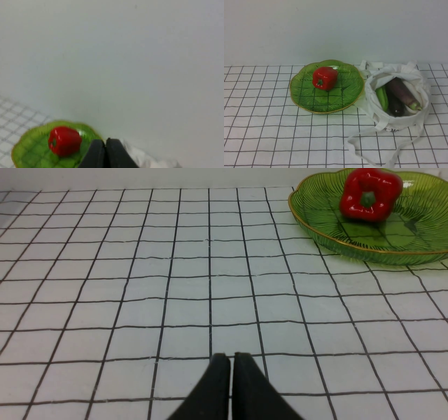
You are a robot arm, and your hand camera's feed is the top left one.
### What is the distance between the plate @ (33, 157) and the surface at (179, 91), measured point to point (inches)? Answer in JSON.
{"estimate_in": 15.2}

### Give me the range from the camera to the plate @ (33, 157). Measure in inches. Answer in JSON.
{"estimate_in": 23.7}

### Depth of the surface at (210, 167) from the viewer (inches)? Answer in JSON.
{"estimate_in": 24.0}

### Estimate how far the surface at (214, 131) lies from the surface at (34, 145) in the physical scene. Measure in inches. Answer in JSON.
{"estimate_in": 17.4}

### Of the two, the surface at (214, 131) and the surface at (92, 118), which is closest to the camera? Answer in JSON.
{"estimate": "surface at (214, 131)"}

